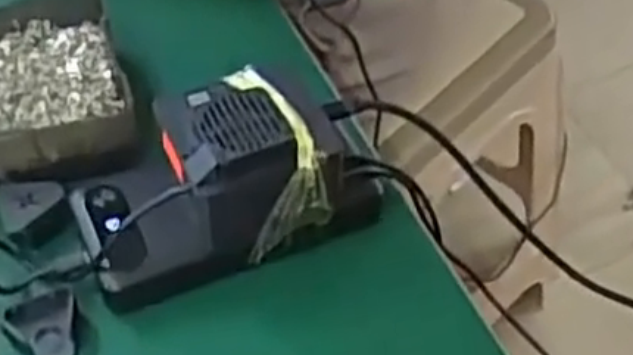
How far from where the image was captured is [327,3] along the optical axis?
2.565 ft

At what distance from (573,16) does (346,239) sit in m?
1.19

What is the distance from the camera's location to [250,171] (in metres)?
0.47

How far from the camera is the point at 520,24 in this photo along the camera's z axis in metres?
0.99

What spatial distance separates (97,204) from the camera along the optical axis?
1.701 ft

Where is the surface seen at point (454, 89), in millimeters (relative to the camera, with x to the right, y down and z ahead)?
(129, -83, 939)

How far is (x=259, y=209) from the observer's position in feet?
1.59

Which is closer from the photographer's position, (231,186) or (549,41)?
(231,186)

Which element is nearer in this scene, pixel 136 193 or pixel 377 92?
pixel 136 193

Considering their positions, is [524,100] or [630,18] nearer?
[524,100]

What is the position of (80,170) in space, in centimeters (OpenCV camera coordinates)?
(-13.1, -0.4, 55.1)

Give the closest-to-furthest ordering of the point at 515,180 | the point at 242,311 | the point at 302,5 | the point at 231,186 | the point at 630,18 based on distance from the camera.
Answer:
1. the point at 231,186
2. the point at 242,311
3. the point at 302,5
4. the point at 515,180
5. the point at 630,18

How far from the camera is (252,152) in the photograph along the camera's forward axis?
0.46 metres

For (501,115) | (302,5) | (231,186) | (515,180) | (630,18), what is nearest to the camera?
(231,186)

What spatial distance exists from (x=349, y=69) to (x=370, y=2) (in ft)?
0.19

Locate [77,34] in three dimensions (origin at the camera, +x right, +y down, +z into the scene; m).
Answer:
(-0.144, -0.086, 0.600)

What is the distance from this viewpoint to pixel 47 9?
0.60 meters

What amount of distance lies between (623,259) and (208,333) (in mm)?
998

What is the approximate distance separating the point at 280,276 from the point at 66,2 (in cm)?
22.1

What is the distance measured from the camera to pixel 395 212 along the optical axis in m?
0.55

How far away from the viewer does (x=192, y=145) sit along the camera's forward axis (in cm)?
47.6

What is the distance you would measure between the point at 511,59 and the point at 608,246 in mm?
524

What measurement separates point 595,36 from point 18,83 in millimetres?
1219
